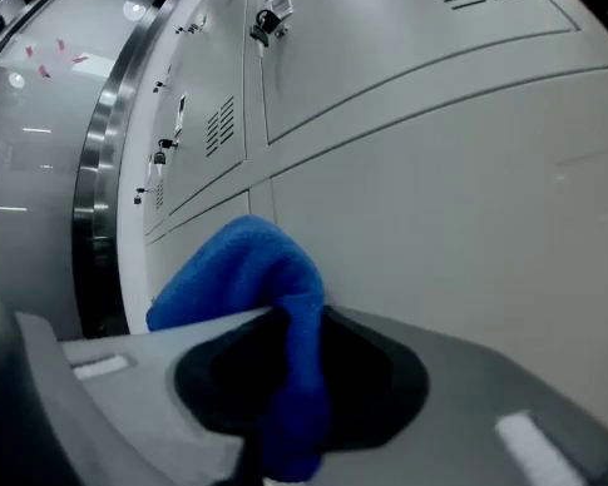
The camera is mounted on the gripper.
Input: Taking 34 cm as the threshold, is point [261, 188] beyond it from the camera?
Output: no
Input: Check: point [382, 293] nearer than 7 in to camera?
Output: yes
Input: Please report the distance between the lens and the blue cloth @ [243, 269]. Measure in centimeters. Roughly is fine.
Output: roughly 10 cm
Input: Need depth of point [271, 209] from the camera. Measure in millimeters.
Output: roughly 152 mm
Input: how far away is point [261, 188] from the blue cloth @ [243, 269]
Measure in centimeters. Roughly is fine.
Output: roughly 9 cm
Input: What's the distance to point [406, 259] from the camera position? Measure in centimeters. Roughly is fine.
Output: roughly 10 cm
